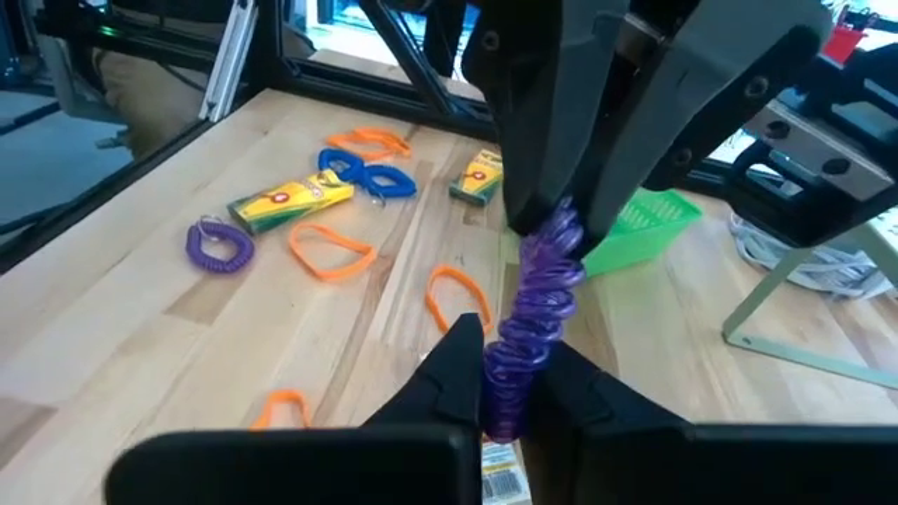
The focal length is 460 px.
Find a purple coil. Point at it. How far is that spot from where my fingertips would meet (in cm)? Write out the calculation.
Where the fingertips would meet: pixel (502, 329), depth ~ 10.9 cm
Purple coil: pixel (515, 357), depth ~ 7.7 cm
Ahead = object depth - fingertip depth = 7.7 - 10.9 = -3.2 cm
Right of the fingertips ~ -0.1 cm
Down from the fingertips ~ -0.1 cm
Total distance = sqrt(ahead**2 + right**2 + down**2) = sqrt((-3.2)**2 + (-0.1)**2 + (-0.1)**2) = 3.2 cm
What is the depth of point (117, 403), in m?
0.23
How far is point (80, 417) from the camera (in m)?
0.23
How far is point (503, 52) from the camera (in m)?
0.12
